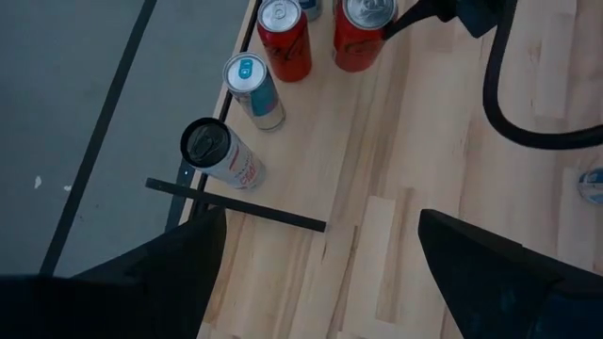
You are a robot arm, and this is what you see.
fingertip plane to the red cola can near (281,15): 321 mm.
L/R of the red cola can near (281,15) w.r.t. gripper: Left.
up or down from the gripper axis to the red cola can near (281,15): Up.
